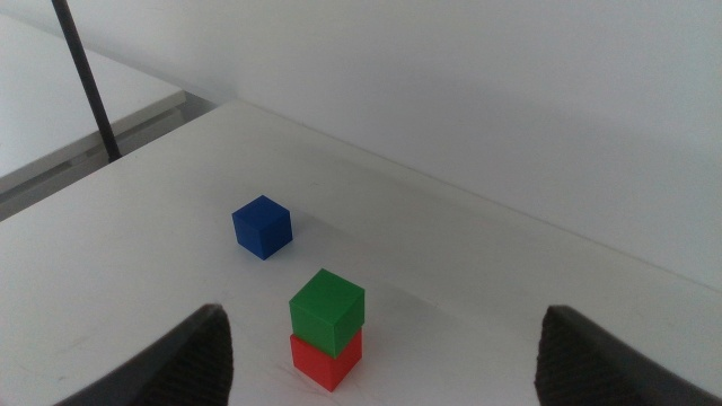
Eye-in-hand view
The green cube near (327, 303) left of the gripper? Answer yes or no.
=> Yes.
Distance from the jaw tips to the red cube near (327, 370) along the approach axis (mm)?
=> Approximately 297 millimeters.
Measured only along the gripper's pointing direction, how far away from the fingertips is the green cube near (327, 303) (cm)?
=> Approximately 29 centimeters.
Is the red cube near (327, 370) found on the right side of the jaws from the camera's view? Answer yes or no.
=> No.
